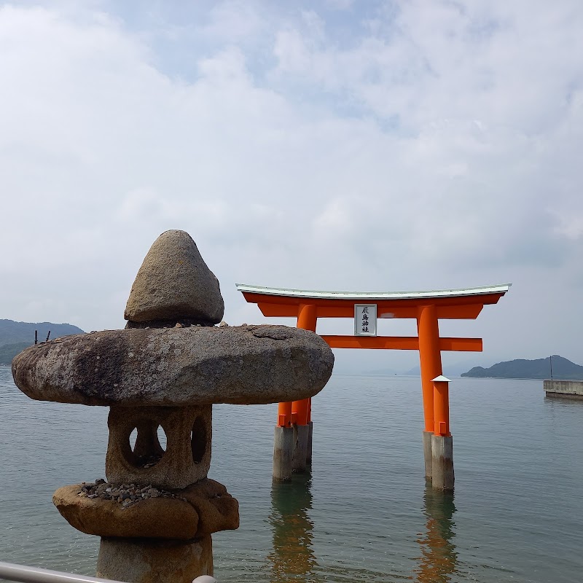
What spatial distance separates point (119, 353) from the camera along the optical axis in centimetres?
434

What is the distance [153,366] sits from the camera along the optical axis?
4.20 meters

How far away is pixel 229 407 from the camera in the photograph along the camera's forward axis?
163 feet

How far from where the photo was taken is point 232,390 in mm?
4203

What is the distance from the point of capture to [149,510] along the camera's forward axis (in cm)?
464

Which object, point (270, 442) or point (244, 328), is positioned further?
point (270, 442)

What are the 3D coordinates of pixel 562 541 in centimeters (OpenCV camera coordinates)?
(584, 538, 1055)

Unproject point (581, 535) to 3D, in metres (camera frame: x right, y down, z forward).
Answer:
(6.45, 5.45, 10.93)

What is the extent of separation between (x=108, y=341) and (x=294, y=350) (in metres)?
1.69

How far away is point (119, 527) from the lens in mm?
4672

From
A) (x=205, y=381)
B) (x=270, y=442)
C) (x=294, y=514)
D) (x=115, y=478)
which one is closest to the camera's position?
(x=205, y=381)

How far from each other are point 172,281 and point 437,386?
933 cm

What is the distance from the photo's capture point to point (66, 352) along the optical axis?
449 cm

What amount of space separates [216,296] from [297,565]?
18.2ft

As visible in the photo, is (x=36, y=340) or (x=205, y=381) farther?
(x=36, y=340)

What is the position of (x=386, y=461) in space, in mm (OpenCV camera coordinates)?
(3671, 6568, 18938)

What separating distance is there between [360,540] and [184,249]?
24.3 ft

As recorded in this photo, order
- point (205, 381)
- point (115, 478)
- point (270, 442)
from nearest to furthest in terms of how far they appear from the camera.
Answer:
1. point (205, 381)
2. point (115, 478)
3. point (270, 442)

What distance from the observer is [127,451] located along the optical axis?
209 inches

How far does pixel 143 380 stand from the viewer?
4184mm

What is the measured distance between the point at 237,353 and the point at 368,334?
33.6ft

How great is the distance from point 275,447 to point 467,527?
5.34 m

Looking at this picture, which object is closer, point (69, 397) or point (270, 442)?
point (69, 397)
